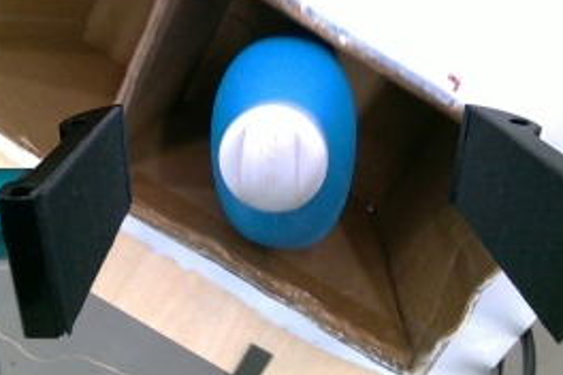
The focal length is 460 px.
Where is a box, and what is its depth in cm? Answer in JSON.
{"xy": [67, 13], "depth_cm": 30.2}
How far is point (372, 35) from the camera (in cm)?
31.0
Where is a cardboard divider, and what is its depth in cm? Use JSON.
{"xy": [363, 282], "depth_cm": 22.0}
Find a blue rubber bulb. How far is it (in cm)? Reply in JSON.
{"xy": [252, 131], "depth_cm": 13.1}
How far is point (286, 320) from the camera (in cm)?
37.5
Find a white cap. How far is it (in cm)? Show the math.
Pixel: (271, 150)
Endpoints: (221, 140), (325, 174)
Size in the image = sqrt((325 - 221)**2 + (174 - 140)**2) = 109 px
Physical size ~ 3.2 cm
Depth = focal length * physical size / size in the image = 460 * 3.2 / 109 = 13.5 cm
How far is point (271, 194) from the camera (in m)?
0.14
